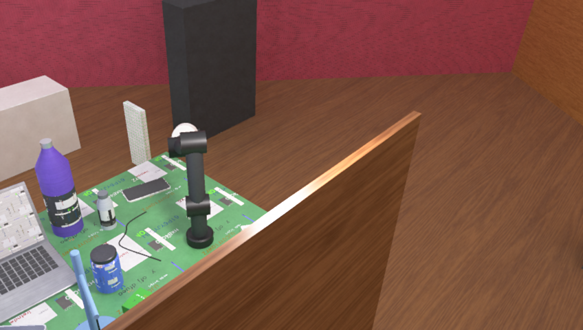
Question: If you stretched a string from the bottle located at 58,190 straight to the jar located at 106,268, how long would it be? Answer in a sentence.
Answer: My estimate is 0.29 m.

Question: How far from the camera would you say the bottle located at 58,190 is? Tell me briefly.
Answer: Somewhere near 1.39 m.

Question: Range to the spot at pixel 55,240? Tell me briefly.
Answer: Approximately 1.47 m.

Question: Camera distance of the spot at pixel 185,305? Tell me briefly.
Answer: Around 0.69 m.

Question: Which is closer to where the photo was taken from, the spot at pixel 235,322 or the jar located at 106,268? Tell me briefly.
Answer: Should be the spot at pixel 235,322.

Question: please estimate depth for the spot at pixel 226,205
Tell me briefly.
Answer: Roughly 1.64 m.

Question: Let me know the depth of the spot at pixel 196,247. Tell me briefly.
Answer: Depth: 1.46 m.

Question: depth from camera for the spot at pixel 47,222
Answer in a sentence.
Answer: The spot at pixel 47,222 sits about 1.53 m away.

